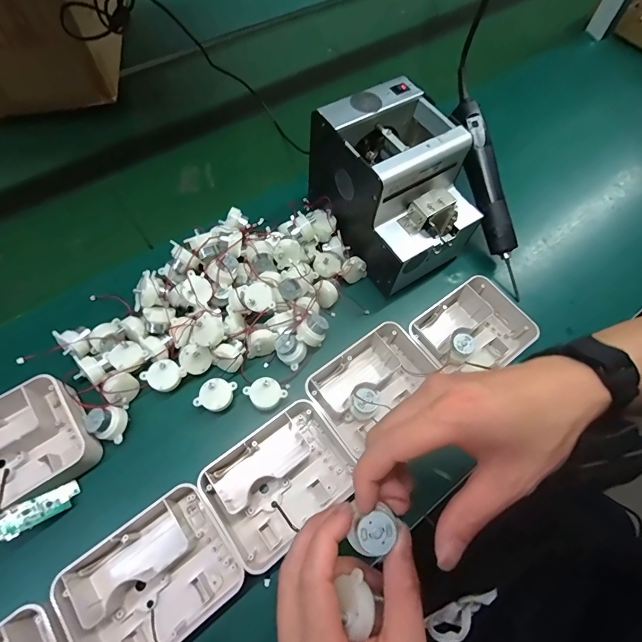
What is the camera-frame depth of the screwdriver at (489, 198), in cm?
47.2
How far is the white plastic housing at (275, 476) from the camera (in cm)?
35.8
